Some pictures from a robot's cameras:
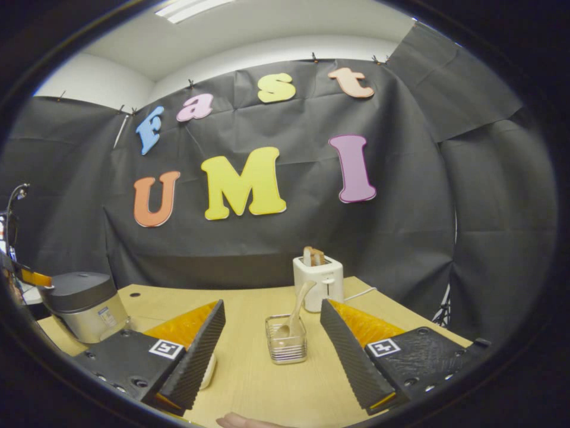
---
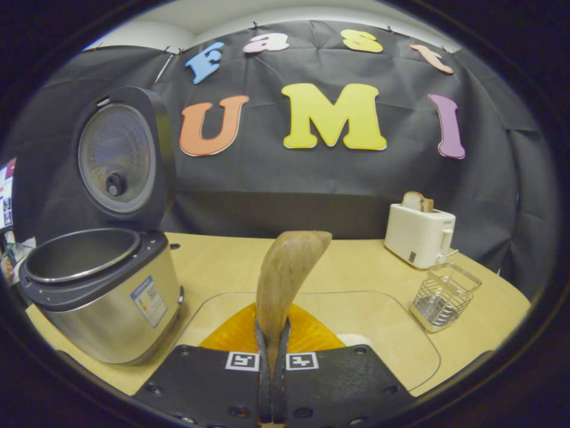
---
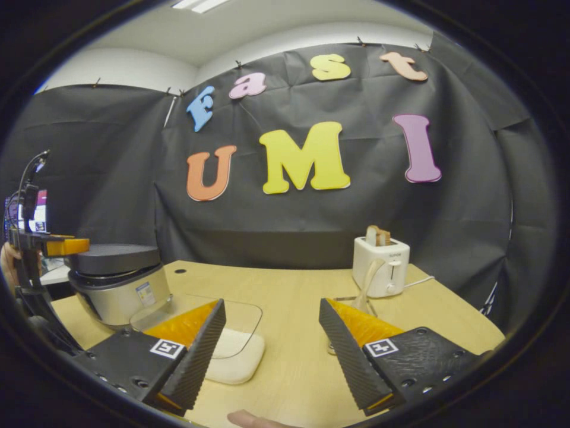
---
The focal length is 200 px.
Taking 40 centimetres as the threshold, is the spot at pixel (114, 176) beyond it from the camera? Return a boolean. true
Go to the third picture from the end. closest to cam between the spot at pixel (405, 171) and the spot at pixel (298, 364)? spot at pixel (298, 364)
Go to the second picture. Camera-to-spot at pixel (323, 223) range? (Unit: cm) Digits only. 67.6
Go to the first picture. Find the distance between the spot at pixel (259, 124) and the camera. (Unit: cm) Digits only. 79.7
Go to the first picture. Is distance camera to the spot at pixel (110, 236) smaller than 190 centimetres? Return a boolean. true
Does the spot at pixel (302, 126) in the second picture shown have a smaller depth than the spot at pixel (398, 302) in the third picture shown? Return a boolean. false
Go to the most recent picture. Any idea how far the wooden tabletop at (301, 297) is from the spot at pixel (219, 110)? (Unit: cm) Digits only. 110.7
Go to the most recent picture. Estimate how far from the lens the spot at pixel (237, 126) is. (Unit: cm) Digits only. 87.9
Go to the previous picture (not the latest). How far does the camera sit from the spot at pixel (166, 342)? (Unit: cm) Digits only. 17.1
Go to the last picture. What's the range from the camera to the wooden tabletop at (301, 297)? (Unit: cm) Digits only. 49.7
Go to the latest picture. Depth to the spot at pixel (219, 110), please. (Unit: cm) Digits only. 92.6
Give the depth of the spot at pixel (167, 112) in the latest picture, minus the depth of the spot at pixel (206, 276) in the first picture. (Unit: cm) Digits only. 30.9
